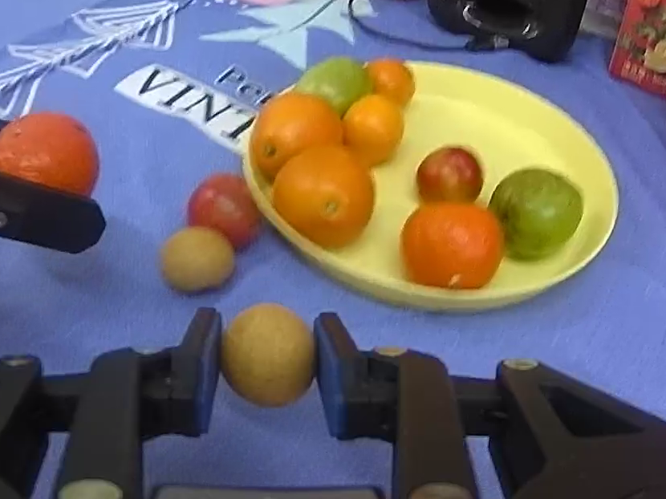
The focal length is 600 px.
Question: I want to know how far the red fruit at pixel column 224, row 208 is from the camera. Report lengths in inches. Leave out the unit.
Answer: 9.3

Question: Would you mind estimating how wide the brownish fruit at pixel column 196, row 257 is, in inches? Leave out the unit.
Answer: 1.1

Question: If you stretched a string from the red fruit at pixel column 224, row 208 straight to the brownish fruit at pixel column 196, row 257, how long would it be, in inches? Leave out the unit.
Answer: 1.1

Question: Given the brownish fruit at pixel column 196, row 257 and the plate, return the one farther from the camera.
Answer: plate

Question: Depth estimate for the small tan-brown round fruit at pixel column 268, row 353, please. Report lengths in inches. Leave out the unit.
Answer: 4.9

